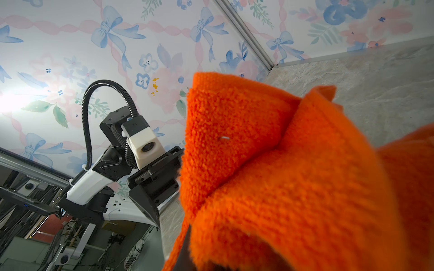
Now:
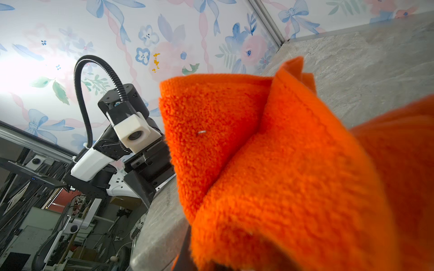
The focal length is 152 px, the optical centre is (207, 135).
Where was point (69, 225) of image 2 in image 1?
[60, 255]
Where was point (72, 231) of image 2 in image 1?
[62, 262]
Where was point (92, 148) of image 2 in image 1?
[91, 169]
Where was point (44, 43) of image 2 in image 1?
[48, 70]
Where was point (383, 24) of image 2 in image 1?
[358, 53]
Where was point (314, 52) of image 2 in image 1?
[301, 76]
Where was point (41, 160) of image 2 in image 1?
[34, 185]
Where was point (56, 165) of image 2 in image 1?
[49, 190]
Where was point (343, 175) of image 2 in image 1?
moved
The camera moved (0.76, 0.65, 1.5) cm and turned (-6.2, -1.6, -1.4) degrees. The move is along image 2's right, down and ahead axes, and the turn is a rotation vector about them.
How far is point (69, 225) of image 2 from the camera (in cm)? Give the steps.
Match in image 1: (60, 255)
Lens distortion: small, but non-square pixels can throw off triangulation
Depth ≈ 58.3 cm
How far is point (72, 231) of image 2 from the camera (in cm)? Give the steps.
Match in image 1: (62, 262)
Lens distortion: small, but non-square pixels can throw off triangulation
Depth ≈ 61.6 cm
